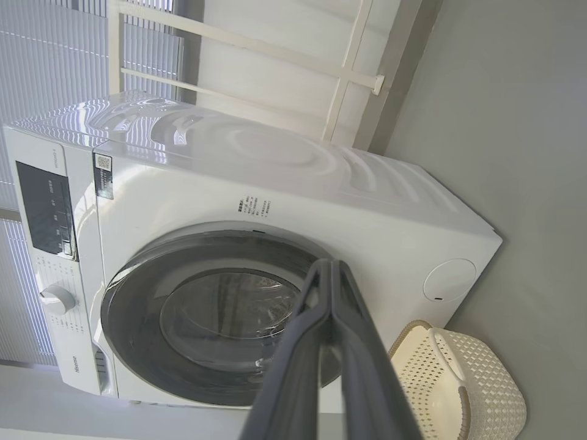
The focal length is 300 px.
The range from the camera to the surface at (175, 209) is 0.450 meters.
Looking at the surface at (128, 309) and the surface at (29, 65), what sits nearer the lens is the surface at (128, 309).
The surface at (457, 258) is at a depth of 0.503 meters.
